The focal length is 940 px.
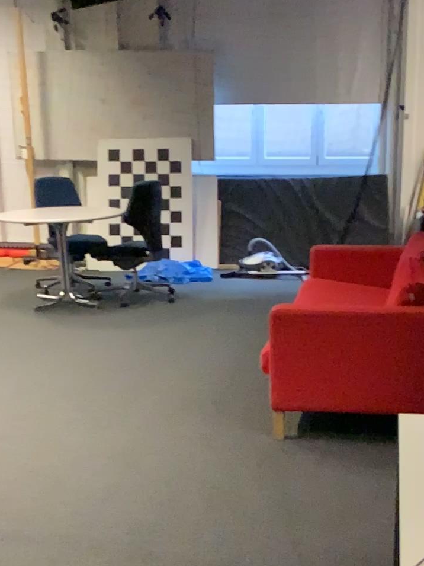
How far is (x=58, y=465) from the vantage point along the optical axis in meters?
4.09

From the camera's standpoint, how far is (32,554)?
3.29 meters

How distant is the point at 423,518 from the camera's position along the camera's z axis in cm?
183

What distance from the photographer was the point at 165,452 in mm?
4197

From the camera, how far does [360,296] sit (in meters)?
4.42

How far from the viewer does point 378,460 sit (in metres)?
4.12

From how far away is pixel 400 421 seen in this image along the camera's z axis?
94.8 inches

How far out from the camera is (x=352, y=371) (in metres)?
4.26

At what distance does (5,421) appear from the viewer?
15.3 feet
